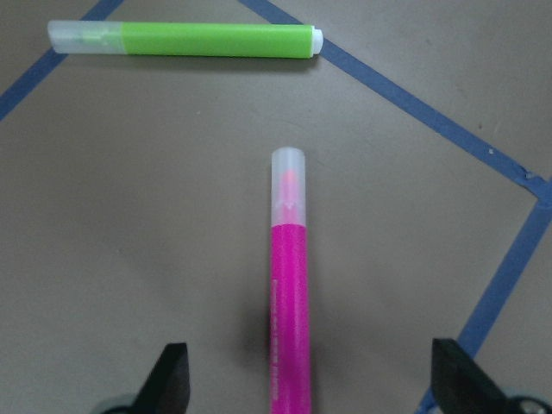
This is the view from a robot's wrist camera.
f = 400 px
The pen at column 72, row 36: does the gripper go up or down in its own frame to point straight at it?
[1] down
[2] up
[2]

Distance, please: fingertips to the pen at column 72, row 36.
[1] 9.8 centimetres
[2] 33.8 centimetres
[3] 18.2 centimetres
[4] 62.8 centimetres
[3]

